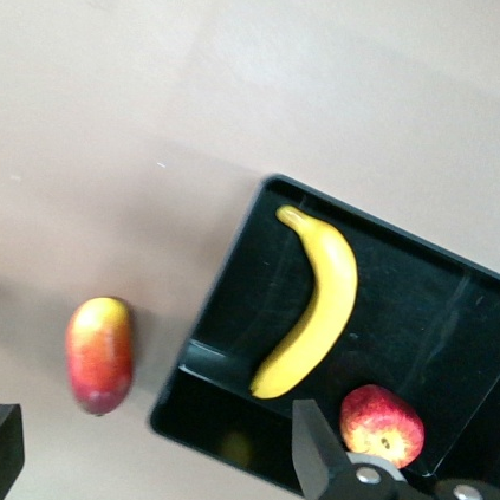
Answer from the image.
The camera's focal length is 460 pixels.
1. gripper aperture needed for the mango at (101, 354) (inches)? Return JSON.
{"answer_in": 2.6}
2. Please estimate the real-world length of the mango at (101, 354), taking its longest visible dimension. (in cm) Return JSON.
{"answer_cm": 11.2}
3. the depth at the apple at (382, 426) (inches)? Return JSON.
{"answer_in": 16.9}
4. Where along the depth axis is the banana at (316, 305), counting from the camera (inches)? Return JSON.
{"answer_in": 16.6}
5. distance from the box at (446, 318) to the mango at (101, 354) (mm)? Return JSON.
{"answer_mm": 333}
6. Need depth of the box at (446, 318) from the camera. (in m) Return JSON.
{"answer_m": 0.440}
